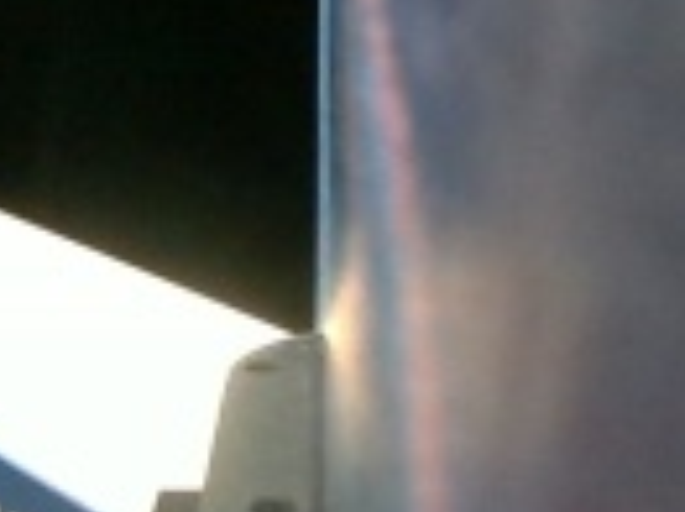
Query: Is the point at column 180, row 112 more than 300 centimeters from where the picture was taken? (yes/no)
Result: No.
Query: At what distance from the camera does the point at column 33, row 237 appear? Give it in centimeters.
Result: 71.0 centimeters.
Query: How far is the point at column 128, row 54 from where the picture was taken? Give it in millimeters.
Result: 1423 millimeters.
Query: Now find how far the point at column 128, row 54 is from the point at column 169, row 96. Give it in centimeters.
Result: 8.1 centimeters.
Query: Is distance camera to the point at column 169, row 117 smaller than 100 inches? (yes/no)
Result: Yes.
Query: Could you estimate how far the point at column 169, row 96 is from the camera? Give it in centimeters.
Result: 140.0 centimeters.
